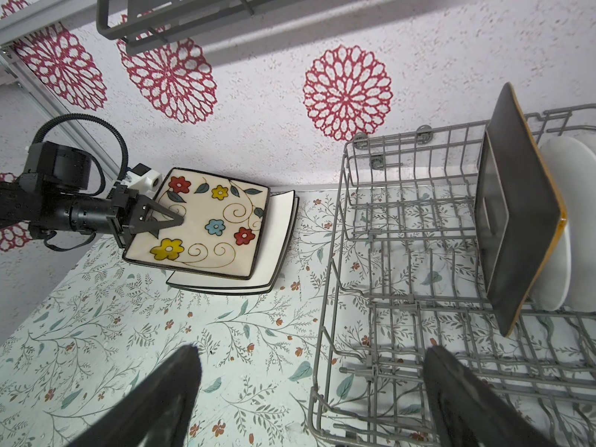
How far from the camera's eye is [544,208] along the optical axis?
6.50 inches

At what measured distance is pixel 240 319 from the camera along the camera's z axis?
0.428m

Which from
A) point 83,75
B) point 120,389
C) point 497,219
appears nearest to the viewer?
point 497,219

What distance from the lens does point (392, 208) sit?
1.553 feet

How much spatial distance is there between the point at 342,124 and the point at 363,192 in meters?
0.139

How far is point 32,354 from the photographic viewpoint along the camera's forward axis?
1.715 ft

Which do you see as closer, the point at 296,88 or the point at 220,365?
the point at 220,365

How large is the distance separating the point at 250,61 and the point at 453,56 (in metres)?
0.352

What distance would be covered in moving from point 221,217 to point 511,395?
1.584ft

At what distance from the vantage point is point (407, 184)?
50.2 cm

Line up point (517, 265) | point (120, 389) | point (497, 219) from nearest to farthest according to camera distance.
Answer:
point (517, 265), point (497, 219), point (120, 389)

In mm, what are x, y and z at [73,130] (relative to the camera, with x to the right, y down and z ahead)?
(-614, -240, 722)

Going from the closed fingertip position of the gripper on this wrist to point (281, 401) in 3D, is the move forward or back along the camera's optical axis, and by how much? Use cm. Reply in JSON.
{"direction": "forward", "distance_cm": 23.5}

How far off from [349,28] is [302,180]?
323 millimetres

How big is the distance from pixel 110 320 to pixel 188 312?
17.9 centimetres

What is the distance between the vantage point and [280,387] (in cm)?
34.1

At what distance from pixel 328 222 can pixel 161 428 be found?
1.444 feet

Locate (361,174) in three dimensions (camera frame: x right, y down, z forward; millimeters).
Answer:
(146, -104, 557)

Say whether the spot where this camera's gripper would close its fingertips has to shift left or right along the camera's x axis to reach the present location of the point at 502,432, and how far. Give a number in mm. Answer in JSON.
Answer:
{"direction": "right", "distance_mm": 43}

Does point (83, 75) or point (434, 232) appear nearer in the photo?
point (434, 232)

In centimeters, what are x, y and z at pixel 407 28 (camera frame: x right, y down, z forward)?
(16.9, -28.1, 36.7)

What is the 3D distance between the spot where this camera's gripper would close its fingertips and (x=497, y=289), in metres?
0.265

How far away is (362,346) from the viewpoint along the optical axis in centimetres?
32.8

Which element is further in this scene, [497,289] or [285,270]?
[285,270]

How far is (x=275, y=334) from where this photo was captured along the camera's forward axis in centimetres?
39.0

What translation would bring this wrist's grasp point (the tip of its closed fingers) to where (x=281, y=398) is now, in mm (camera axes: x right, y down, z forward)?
(-25, 164, 237)

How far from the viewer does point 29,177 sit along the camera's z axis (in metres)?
0.385
